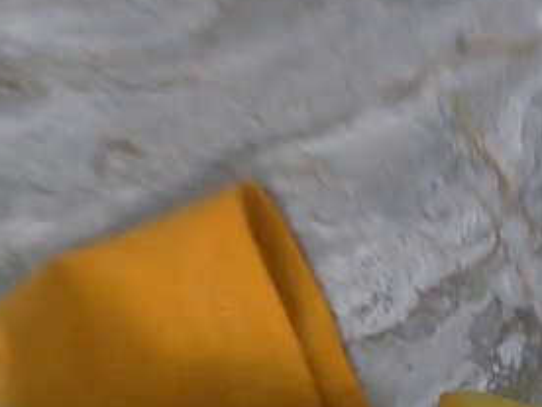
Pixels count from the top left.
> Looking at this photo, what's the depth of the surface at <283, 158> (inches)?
Somewhere near 8.4 inches.
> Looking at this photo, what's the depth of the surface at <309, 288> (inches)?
Somewhere near 8.3 inches.
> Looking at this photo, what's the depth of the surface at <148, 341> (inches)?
Somewhere near 8.2 inches.
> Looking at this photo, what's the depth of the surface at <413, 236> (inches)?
Somewhere near 8.1 inches.
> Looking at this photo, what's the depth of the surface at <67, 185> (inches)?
Somewhere near 8.9 inches.
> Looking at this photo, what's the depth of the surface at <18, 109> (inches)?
Somewhere near 9.1 inches.
